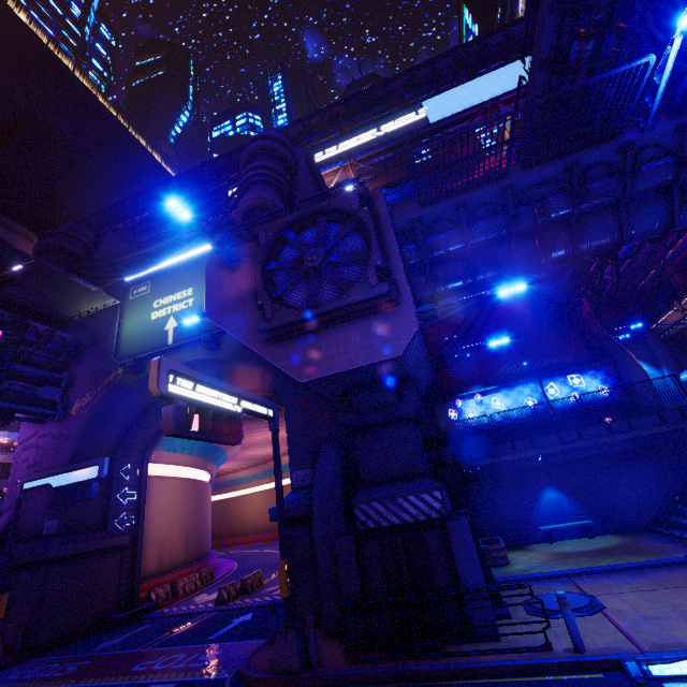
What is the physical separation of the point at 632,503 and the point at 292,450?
17.4 meters

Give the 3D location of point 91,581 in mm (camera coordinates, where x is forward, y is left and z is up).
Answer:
(17984, 13179, -12449)

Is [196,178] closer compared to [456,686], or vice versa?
[456,686]

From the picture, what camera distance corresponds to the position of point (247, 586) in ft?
65.2

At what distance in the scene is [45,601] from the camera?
15930 millimetres

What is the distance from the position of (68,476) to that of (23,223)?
70.6 meters

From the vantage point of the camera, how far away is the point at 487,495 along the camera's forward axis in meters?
19.5

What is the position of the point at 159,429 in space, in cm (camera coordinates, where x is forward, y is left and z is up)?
(2348, 1259, -591)

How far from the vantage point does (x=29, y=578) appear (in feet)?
54.3

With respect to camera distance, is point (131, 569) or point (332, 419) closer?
point (332, 419)

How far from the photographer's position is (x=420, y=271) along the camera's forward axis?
1335 cm

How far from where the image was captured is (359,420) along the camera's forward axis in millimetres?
12250

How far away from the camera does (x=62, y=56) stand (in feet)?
235

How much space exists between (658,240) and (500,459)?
13069 mm

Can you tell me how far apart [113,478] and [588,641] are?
76.9 feet

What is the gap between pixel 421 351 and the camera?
11461 millimetres

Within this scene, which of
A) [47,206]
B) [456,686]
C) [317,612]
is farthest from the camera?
[47,206]

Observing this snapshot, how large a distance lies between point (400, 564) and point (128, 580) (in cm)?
1934

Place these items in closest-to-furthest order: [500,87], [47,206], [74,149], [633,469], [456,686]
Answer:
[456,686]
[633,469]
[500,87]
[74,149]
[47,206]

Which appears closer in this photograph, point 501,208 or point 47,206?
point 501,208

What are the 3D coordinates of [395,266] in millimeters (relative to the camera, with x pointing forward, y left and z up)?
(10789, -1635, 2411)

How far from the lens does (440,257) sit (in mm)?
12617

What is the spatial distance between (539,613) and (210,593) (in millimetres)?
20470
